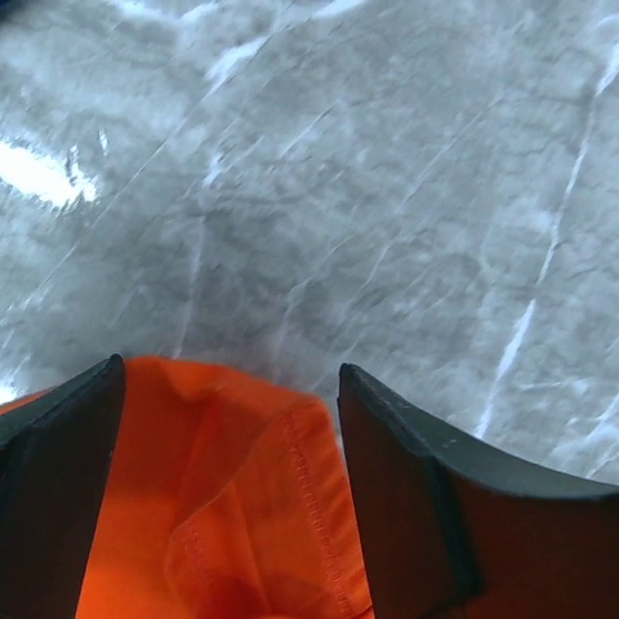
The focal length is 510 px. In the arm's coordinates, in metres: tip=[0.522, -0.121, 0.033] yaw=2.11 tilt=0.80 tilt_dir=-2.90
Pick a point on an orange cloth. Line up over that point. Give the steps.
Orange cloth: at (227, 522)
Where the gripper would land: (220, 363)
Offset right in the picture: about 0.002 m
Offset up in the picture: about -0.054 m
Picture right, in the arm's axes = (cos(yaw), sin(yaw)) = (cos(2.11), sin(2.11)) = (-0.513, 0.858)
Picture up, in the arm's axes = (-sin(yaw), cos(yaw)) = (-0.858, -0.513)
Move = offset right * picture right + offset up * picture up = 0.002 * (-0.513, 0.858) + (-0.054) * (-0.858, -0.513) = (0.045, 0.029) m
Goal = tip + move = (0.522, -0.121) + (0.045, 0.029) = (0.567, -0.092) m
Distance to move = sqrt(0.045^2 + 0.029^2) = 0.054 m
Lined up before the move (within 0.02 m)? 0.054 >= 0.02, so no
